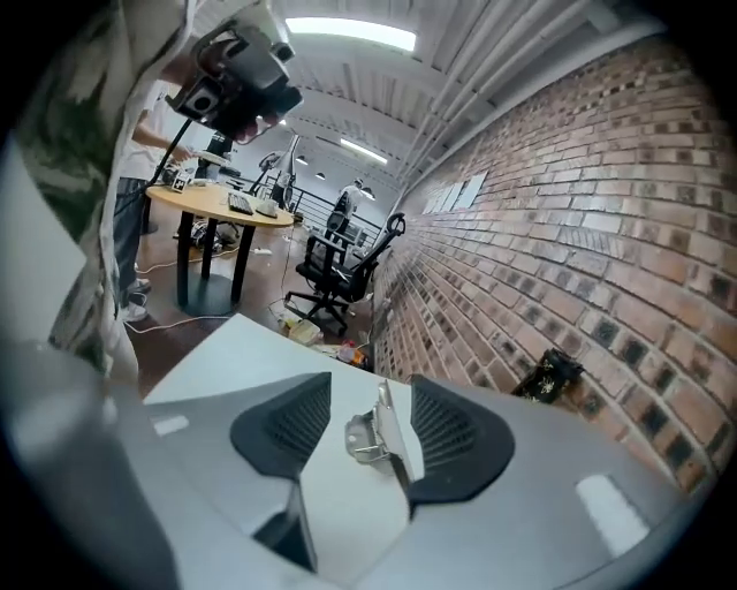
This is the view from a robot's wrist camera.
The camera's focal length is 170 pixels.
Query: Let me know the depth of the clip at (x=374, y=429). I need it in feet. Answer in JSON.
Result: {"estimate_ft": 0.5}
Query: The spot at pixel (x=475, y=181): less than 2 feet from camera? Answer in JSON.
Result: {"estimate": false}
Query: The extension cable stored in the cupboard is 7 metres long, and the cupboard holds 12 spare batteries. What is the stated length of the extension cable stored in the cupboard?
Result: 7 metres
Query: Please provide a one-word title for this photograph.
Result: Workshop
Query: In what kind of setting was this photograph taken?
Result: It was taken indoors, in a workspace with a brick wall and overhead lights.
Query: Work out how far the spot at pixel (x=399, y=308) is from the camera's viewpoint. I need it in feet. Answer in JSON.
Result: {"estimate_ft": 4.4}
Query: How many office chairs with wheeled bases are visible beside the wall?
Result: There is one such office chair.
